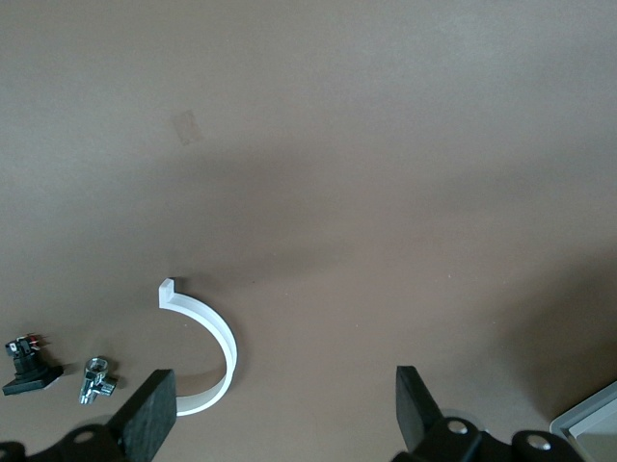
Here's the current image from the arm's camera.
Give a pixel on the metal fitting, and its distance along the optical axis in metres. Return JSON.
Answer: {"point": [97, 378], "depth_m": 0.445}
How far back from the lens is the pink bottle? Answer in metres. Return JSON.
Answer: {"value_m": null}
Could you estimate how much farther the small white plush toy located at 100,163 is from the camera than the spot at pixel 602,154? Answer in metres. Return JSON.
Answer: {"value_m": null}
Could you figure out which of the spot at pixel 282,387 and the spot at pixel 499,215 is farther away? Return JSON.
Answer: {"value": "spot at pixel 282,387"}
